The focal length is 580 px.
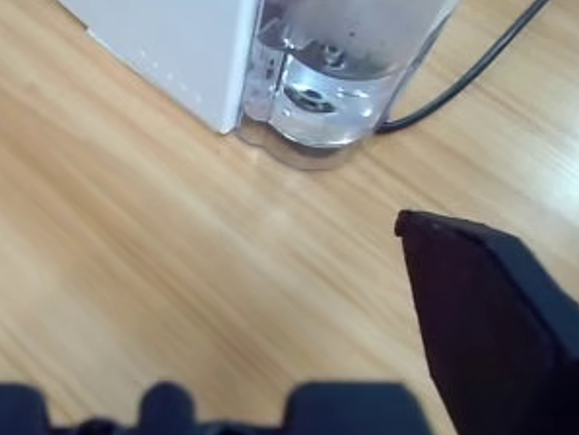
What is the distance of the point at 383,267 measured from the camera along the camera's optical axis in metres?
0.338

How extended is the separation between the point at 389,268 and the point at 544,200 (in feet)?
0.354

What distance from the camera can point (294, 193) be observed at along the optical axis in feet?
1.147

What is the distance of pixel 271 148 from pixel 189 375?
144mm

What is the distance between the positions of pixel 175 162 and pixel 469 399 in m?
0.272

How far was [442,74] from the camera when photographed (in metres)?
0.410

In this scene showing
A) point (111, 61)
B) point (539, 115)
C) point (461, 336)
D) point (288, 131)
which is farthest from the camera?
point (539, 115)

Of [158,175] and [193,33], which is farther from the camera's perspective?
[158,175]

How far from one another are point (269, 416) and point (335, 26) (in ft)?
0.610

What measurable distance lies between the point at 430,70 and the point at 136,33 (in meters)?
0.193

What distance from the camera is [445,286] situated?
10.8 centimetres

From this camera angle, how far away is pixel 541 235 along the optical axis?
36.6 cm

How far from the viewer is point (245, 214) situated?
0.337m

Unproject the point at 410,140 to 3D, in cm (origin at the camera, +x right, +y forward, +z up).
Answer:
(7.3, 38.2, 4.7)

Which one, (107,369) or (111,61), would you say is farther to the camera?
(111,61)

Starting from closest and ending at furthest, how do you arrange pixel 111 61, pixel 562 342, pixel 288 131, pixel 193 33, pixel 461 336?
1. pixel 562 342
2. pixel 461 336
3. pixel 193 33
4. pixel 288 131
5. pixel 111 61

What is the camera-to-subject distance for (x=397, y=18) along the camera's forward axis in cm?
25.7

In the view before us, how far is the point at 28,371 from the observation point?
27.2 centimetres

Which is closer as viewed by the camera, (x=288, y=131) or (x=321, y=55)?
(x=321, y=55)

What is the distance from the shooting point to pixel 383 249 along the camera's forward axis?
34.3 cm

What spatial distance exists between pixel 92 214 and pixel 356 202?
0.155 m

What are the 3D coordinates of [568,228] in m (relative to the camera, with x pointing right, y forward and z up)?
(0.158, 0.371, -0.007)

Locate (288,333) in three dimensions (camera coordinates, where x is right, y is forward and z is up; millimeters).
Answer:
(0, 310, -61)
